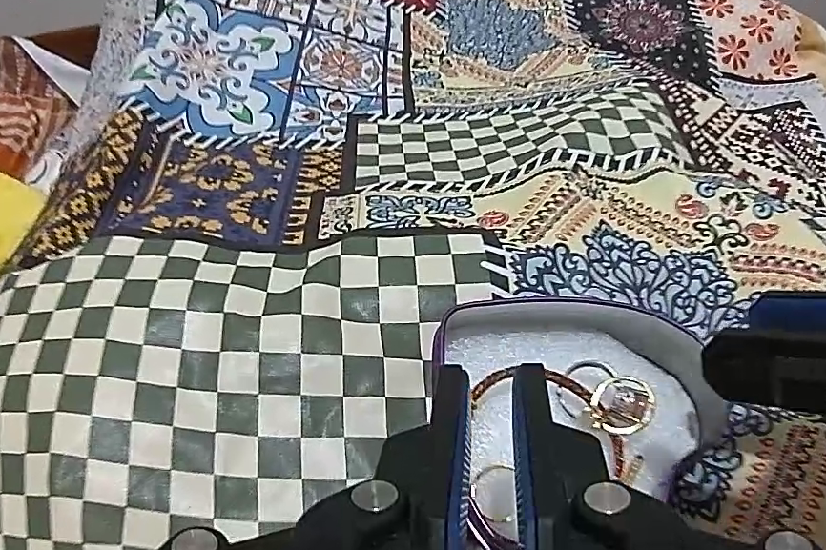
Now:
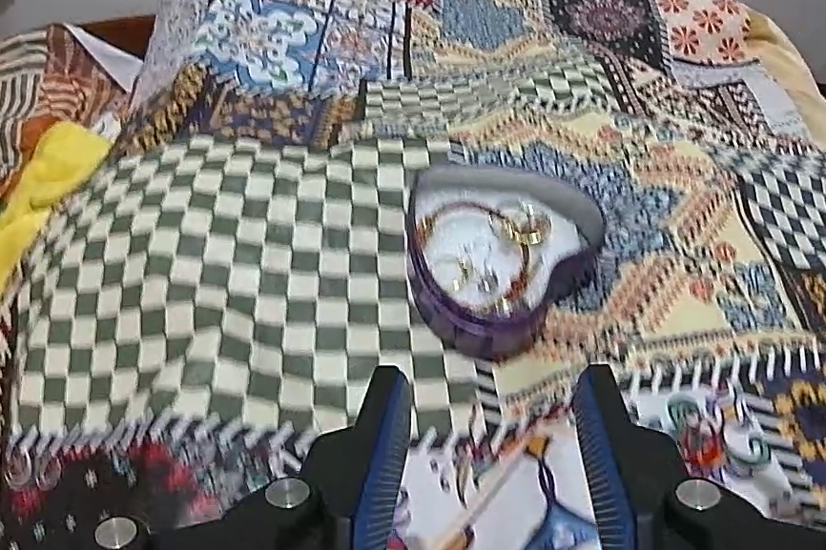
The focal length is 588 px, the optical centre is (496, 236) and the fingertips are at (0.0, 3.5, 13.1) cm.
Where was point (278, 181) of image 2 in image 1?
[229, 320]
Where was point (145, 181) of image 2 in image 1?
[45, 318]
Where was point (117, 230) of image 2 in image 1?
[11, 401]
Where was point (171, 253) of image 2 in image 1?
[81, 450]
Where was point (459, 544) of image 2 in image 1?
out of view
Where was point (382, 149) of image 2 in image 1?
[383, 252]
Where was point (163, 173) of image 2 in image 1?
[68, 307]
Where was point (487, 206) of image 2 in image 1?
[554, 367]
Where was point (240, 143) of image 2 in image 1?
[177, 247]
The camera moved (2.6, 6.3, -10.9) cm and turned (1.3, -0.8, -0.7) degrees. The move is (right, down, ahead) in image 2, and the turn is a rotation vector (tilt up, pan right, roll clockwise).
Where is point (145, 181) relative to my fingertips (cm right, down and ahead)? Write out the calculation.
In image 1: (45, 318)
Lens distortion: too large to triangulate
Depth by eye: about 28.5 cm
Right of the camera: about -19.6 cm
Down from the camera: about -3.1 cm
From the fingertips = (right, down, depth) - fingertips = (-19.6, -3.1, 28.5) - (0.0, 3.5, 13.1) = (-19.6, -6.6, 15.4) cm
Would the fingertips close on that exact spot? no
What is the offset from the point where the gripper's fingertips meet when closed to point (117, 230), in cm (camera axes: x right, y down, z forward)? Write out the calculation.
In image 1: (11, 401)
Lens distortion: too large to triangulate
Depth by eye: about 25.9 cm
Right of the camera: about -19.6 cm
Down from the camera: about -0.3 cm
From the fingertips = (right, down, depth) - fingertips = (-19.6, -0.3, 25.9) - (0.0, 3.5, 13.1) = (-19.6, -3.8, 12.8) cm
Would the fingertips close on that exact spot? no
